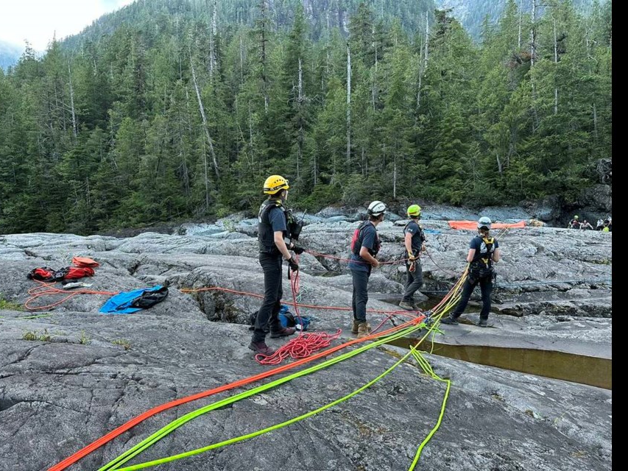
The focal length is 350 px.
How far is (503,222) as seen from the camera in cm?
2442

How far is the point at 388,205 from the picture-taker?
28516 millimetres

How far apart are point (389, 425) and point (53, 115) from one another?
5529 centimetres

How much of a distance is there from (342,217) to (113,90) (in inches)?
1653

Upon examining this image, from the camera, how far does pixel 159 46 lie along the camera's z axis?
64333mm

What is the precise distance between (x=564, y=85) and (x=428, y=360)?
33989 millimetres

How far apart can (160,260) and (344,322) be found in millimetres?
6544

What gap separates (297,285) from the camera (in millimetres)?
8466

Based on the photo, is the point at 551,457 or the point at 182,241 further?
the point at 182,241

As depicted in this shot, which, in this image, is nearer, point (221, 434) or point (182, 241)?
point (221, 434)

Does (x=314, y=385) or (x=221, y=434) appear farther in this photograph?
(x=314, y=385)

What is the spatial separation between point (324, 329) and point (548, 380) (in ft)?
11.3

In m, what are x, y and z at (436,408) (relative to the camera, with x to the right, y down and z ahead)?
(1.25, 1.78, 3.70)

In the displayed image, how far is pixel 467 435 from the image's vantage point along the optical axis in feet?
10.7

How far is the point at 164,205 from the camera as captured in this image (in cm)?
3329

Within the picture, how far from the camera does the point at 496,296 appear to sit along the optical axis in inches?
404

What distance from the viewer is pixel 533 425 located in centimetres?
365

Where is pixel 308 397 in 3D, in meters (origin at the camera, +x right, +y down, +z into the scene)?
(-0.05, 1.57, 3.42)

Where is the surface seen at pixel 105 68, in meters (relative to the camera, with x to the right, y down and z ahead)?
(-34.48, -27.57, 57.15)

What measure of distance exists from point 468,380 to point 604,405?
156 centimetres

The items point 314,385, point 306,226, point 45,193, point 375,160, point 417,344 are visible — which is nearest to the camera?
point 314,385

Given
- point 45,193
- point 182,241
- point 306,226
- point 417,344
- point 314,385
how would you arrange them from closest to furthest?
point 314,385 → point 417,344 → point 182,241 → point 306,226 → point 45,193

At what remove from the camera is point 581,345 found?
6555mm
